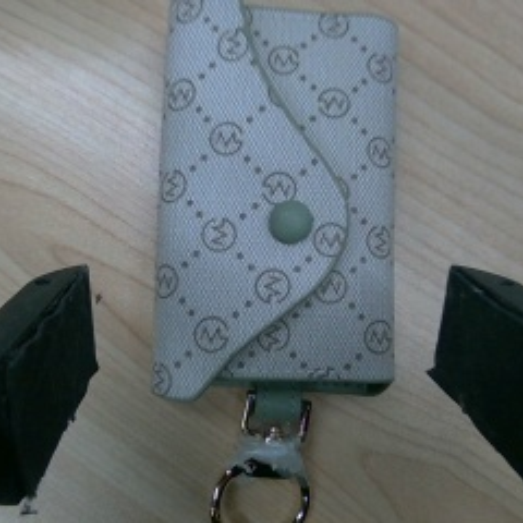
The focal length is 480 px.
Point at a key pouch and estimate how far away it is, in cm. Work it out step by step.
Location: (277, 208)
Opposite edges: (159, 200), (392, 202)
Size in pixels = √((392 − 159)² + (202 − 200)²) = 233 px
Real size ≈ 6.1 cm
Depth = focal length × real size / size in pixels = 480 × 6.1 / 233 = 12.6 cm
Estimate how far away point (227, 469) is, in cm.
12.7
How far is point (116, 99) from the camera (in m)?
0.144
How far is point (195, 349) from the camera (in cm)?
11.4
